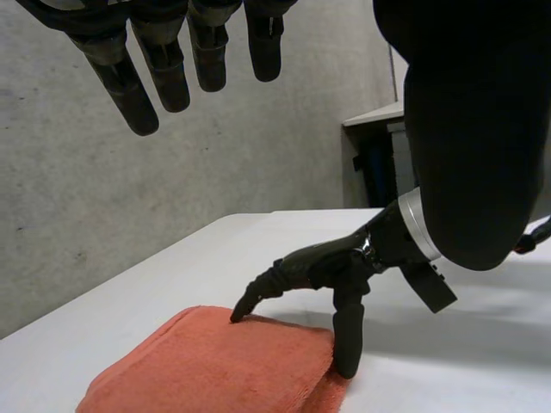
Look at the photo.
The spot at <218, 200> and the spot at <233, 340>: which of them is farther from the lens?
the spot at <218, 200>
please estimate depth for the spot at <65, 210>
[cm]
roughly 66.7 centimetres
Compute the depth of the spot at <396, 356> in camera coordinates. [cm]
roughly 34.0 centimetres
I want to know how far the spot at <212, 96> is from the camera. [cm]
roughly 100.7 centimetres
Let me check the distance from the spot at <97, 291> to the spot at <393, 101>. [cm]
roughly 227.7 centimetres
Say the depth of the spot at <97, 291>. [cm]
roughly 68.8 centimetres
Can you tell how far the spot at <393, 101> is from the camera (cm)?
roughly 238.6 centimetres
